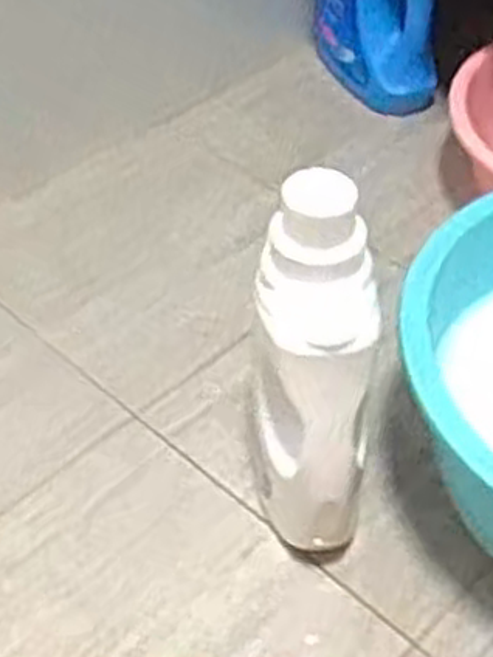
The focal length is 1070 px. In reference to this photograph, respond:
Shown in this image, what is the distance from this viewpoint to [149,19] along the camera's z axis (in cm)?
111.4

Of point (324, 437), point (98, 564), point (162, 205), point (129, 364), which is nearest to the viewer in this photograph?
point (324, 437)

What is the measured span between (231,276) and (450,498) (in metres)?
0.328

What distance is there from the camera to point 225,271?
1.009 metres

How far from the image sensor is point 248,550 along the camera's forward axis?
0.790 meters

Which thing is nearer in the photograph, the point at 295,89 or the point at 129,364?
the point at 129,364

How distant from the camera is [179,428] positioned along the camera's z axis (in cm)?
86.4

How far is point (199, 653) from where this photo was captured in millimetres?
743

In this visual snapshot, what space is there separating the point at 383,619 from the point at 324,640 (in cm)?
4.5

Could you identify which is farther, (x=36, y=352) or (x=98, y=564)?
(x=36, y=352)

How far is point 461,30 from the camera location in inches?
47.16

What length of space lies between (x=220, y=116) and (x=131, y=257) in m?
0.207

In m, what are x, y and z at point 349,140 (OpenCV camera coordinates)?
(0.109, -0.199, 1.123)

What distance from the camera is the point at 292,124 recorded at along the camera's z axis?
1.124 m

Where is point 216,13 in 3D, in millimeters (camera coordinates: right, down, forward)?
(-32, -333, 1127)

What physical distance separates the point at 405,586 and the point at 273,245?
0.277 m

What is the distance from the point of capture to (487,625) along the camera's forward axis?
2.446 ft

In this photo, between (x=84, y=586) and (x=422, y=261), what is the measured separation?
33.5 centimetres

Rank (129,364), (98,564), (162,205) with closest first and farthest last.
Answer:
(98,564), (129,364), (162,205)

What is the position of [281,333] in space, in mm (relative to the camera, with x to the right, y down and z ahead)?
(22, 3, 658)

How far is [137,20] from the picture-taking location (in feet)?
3.644

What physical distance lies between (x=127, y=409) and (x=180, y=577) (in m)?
0.163

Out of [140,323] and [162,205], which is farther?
[162,205]
